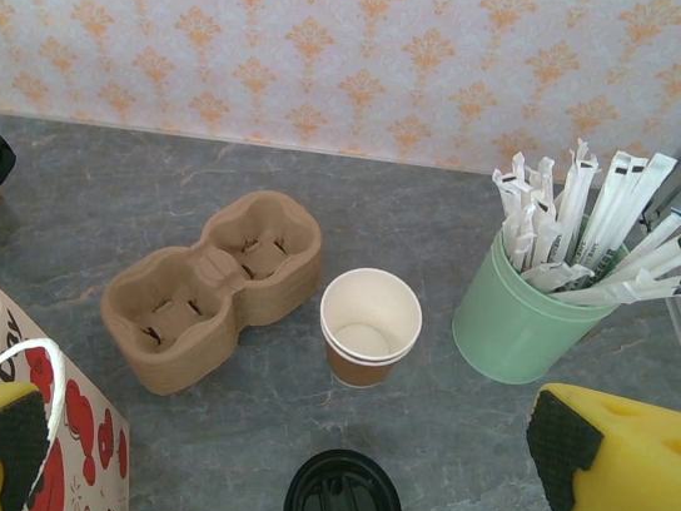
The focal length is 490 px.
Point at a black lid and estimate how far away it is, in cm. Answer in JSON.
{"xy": [343, 496], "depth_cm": 39.3}
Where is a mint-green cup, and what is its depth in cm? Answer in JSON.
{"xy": [518, 320], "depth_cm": 41.0}
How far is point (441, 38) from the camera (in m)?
0.567
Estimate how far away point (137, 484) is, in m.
0.436
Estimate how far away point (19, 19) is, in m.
0.654
